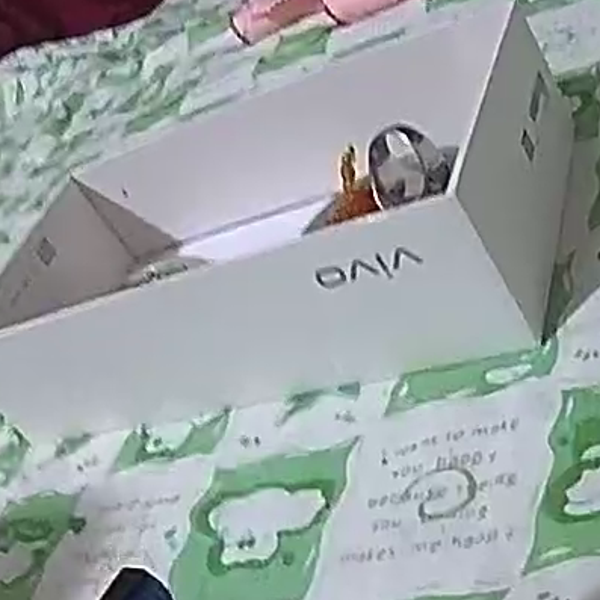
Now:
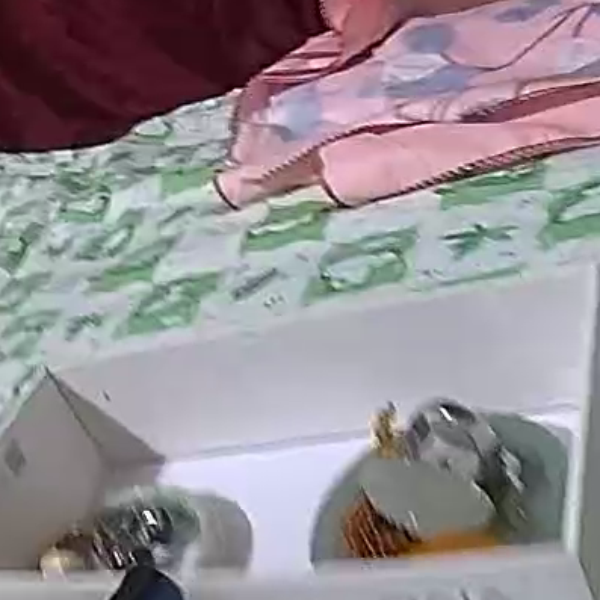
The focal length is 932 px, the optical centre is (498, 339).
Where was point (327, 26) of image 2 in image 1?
out of view
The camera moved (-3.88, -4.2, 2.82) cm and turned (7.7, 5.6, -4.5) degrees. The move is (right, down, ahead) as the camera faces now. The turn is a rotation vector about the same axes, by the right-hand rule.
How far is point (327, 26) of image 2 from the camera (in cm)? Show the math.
In image 1: out of view, so can't triangulate
Depth ≈ 57.2 cm
